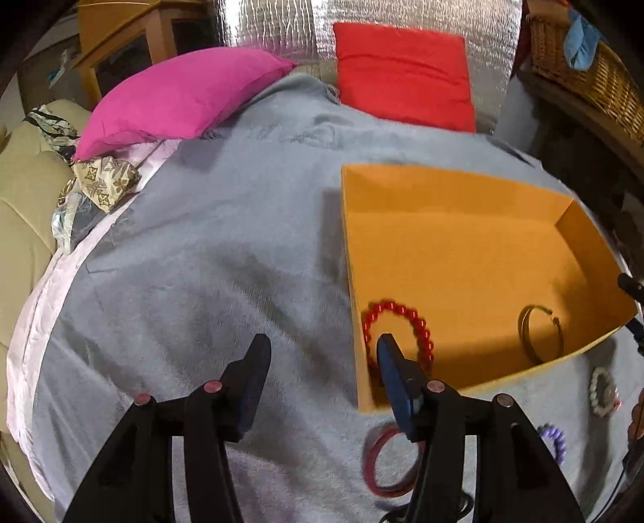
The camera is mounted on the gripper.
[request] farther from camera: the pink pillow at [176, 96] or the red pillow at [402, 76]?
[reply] the red pillow
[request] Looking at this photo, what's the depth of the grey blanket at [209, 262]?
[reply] 23.0 cm
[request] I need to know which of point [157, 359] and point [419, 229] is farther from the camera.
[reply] point [419, 229]
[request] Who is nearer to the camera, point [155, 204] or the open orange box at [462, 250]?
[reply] the open orange box at [462, 250]
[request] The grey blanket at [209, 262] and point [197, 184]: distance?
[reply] 16.6 cm
